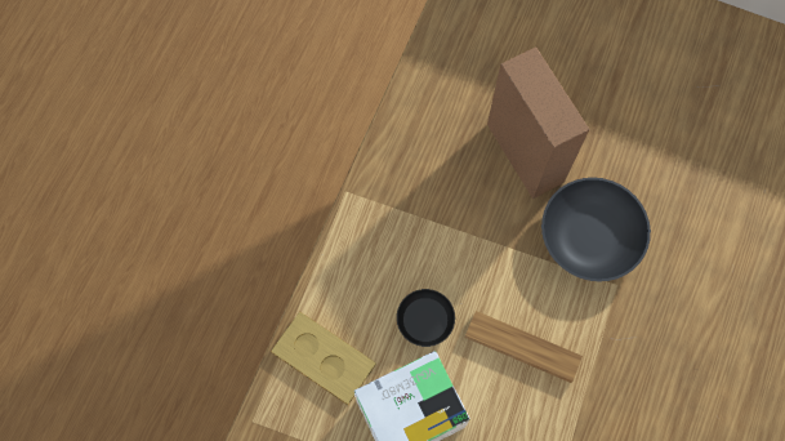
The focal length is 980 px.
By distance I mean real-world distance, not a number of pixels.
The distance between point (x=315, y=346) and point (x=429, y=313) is 5 inches.
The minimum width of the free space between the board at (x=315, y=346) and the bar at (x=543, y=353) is 4 inches.
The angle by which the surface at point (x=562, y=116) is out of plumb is 90°.
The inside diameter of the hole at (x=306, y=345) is 1 inch.
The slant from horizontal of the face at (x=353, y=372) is 0°.
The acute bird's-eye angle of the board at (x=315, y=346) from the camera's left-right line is 34°.
